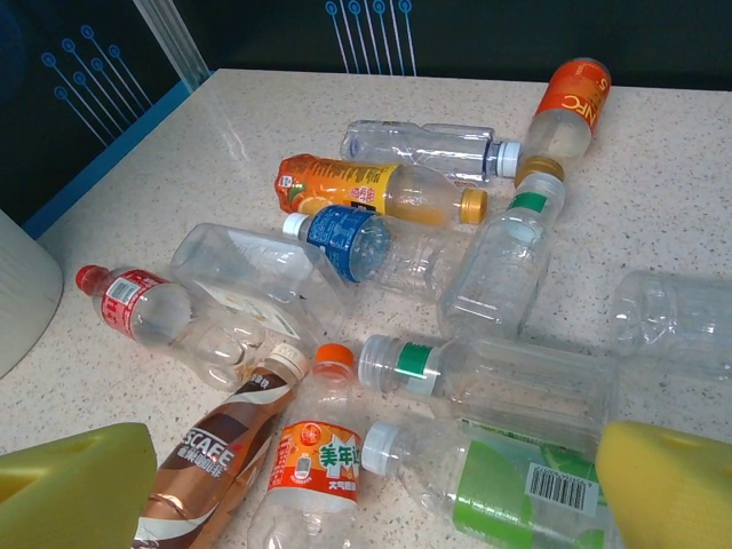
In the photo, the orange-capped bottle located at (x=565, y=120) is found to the right of the gripper.
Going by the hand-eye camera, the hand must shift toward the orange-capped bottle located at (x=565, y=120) up.
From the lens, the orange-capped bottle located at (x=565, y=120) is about 15.9 inches away.
